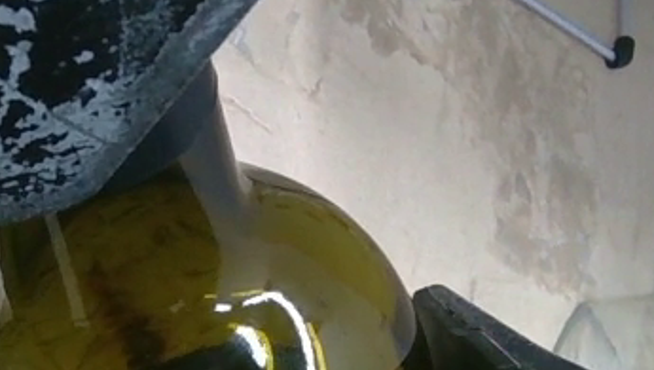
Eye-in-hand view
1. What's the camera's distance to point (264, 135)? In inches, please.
Approximately 12.5 in
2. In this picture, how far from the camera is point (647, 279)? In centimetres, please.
Approximately 47.8 cm
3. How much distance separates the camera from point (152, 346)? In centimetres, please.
Approximately 9.6 cm
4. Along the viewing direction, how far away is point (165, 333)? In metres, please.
Approximately 0.097 m
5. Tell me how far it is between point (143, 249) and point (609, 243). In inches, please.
Approximately 15.8 in
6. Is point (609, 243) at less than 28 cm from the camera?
No
